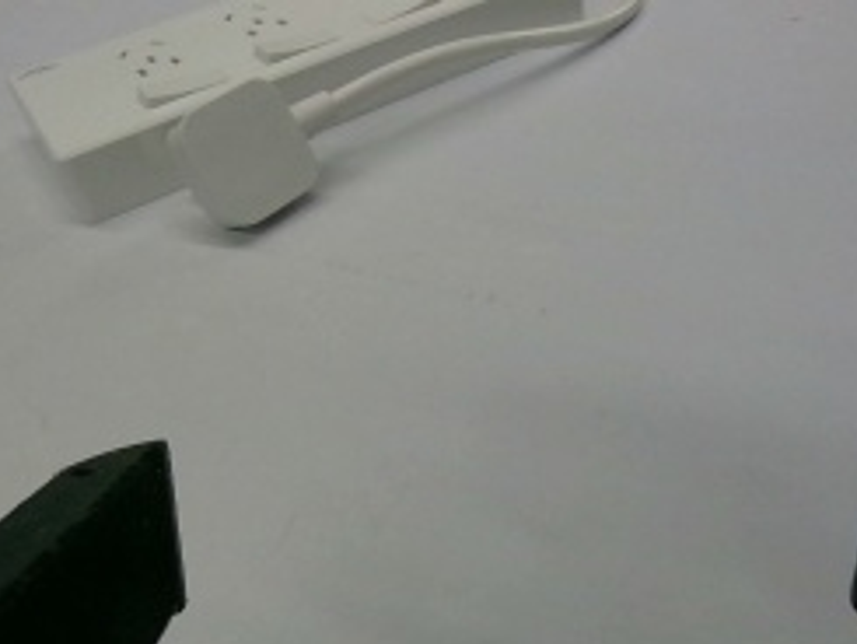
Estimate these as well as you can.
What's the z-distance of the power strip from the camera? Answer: 0.265 m
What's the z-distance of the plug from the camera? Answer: 0.225 m
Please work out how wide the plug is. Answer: 0.039 m
